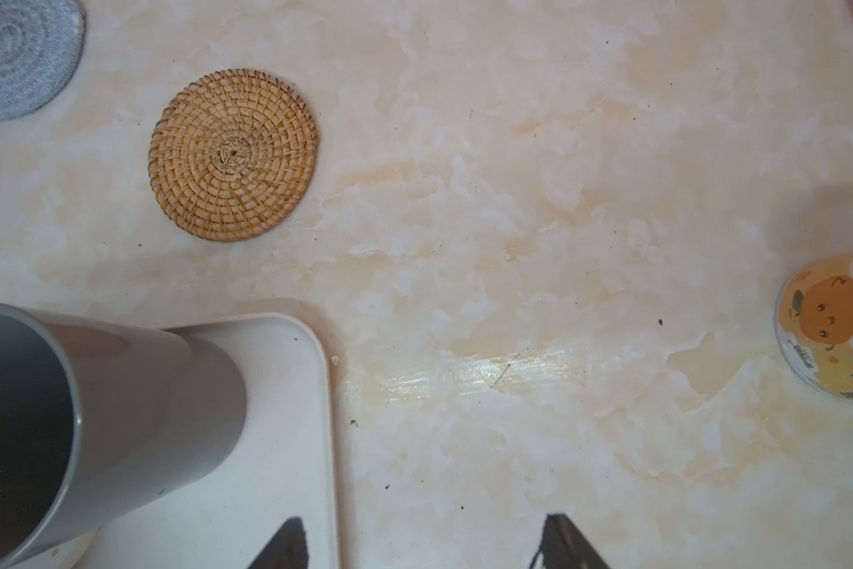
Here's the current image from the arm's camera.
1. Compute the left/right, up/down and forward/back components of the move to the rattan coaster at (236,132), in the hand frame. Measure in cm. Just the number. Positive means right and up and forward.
-11.5, 5.5, 22.4
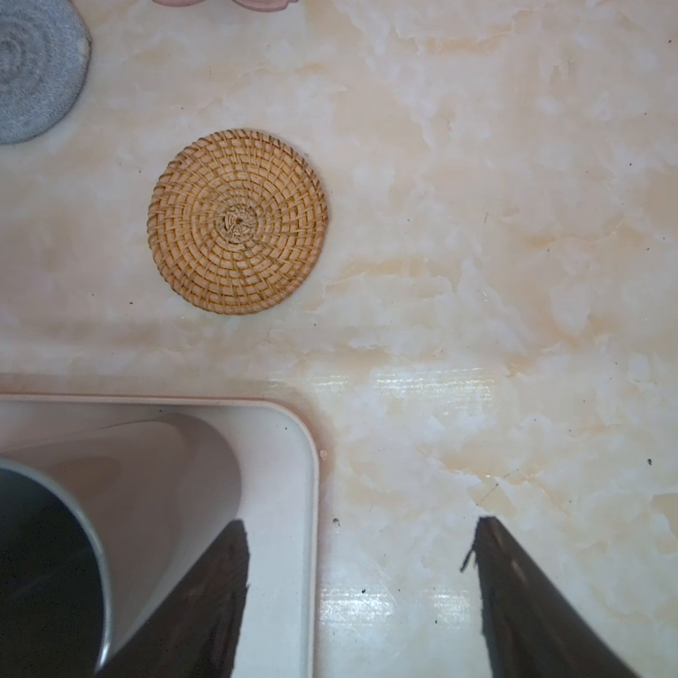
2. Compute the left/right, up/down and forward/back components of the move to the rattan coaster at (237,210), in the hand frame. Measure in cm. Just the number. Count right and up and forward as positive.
-7.2, 4.0, 17.4
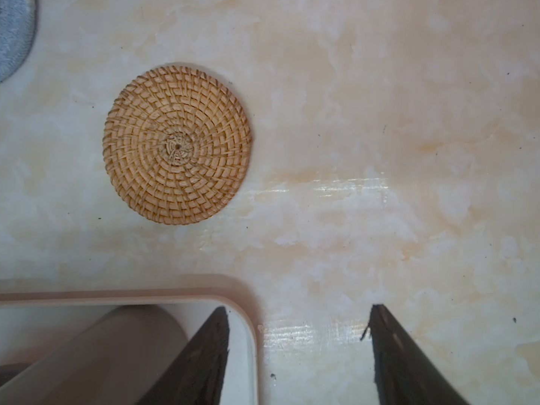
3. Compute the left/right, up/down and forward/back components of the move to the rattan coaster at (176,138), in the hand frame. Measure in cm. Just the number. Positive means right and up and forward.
-8.6, 2.7, 11.4
